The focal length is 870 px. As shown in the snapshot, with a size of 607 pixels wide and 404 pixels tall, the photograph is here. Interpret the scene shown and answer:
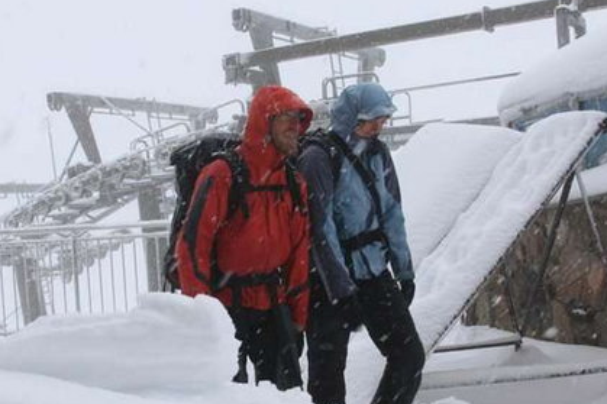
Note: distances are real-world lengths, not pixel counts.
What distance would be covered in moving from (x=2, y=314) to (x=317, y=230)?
5991 millimetres

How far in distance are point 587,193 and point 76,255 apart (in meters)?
5.03

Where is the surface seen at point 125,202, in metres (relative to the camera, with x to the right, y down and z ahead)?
(-3.16, 0.00, 15.30)

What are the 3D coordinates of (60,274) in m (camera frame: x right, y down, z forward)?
(-2.48, 0.74, 8.75)

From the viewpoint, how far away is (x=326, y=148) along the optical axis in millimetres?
3972

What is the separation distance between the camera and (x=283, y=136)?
369cm

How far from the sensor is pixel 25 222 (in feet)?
50.6

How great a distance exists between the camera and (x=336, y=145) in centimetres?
404

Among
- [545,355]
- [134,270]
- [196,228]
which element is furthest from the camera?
[134,270]

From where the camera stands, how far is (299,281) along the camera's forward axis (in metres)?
3.80

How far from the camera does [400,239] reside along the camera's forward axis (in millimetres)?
4060

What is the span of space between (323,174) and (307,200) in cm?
14

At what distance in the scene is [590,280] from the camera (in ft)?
19.6

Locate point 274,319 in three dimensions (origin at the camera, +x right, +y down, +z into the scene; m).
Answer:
(-0.13, 0.51, 3.74)

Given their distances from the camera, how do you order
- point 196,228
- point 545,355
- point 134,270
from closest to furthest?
point 196,228
point 545,355
point 134,270

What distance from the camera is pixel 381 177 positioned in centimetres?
406

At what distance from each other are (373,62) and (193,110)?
12.4 ft

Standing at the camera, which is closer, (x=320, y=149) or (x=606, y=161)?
(x=320, y=149)

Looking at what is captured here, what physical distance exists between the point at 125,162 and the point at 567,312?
9.73 meters

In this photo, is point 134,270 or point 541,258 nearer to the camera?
point 541,258

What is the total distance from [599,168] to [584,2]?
3.37 meters

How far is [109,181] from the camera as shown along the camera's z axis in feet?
48.6

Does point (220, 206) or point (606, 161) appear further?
point (606, 161)
